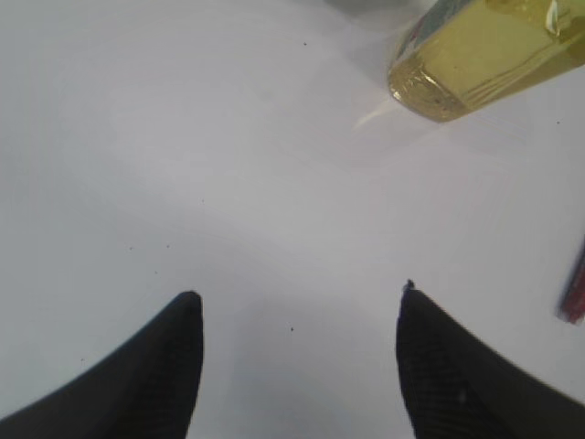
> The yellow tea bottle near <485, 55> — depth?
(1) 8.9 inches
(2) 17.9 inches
1
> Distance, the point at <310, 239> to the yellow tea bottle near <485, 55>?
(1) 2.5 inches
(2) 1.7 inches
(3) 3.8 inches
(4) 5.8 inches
4
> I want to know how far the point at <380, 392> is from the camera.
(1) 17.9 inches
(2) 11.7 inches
2
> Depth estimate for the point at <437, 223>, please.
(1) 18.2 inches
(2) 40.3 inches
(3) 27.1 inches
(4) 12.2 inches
4
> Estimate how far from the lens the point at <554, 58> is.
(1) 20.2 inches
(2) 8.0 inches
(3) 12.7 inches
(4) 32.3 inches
2
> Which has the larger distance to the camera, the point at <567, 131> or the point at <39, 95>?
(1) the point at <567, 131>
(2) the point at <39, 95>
1
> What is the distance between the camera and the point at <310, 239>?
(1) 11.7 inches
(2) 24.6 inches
1
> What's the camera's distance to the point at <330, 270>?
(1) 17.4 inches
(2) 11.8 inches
2
